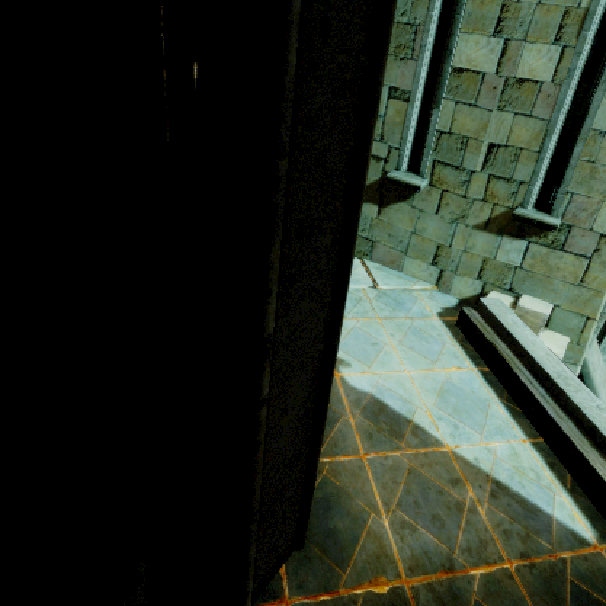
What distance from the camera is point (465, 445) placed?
3.72 meters

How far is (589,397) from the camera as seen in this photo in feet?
12.5

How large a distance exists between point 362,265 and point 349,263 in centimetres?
456

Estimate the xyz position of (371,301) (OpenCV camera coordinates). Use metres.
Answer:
(0.85, -0.02, 5.56)

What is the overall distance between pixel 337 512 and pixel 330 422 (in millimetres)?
811

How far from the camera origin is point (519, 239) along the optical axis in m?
5.19

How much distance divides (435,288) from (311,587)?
407cm

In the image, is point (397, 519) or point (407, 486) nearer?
point (397, 519)

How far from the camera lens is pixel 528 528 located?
3124 millimetres

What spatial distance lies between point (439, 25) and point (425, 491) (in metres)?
4.73

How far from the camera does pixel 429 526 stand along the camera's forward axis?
10.1ft

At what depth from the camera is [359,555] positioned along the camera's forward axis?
2889mm

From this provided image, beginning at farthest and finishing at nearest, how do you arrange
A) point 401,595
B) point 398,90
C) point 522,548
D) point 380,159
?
point 380,159
point 398,90
point 522,548
point 401,595

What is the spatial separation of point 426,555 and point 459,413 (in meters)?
1.42

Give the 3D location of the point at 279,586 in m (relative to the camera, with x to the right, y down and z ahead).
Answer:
(-0.12, 1.62, 2.71)

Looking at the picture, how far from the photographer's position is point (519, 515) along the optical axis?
3.21 meters

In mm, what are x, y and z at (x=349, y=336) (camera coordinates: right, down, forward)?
(513, 351, 4890)

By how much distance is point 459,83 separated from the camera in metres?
4.95

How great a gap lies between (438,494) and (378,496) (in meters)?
0.44

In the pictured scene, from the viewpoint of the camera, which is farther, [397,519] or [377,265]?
[377,265]

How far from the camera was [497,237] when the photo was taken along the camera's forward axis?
17.5 ft

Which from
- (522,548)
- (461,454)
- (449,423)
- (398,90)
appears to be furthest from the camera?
(398,90)
